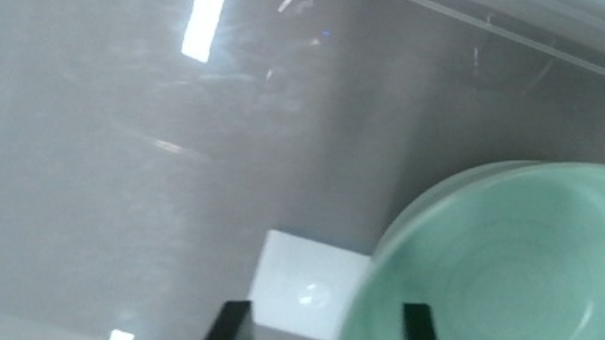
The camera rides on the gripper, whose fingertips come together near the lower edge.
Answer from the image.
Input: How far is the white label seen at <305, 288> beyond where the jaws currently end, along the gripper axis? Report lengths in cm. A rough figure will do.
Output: It's 5cm.
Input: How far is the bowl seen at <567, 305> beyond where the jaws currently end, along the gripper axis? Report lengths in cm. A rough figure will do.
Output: It's 5cm.
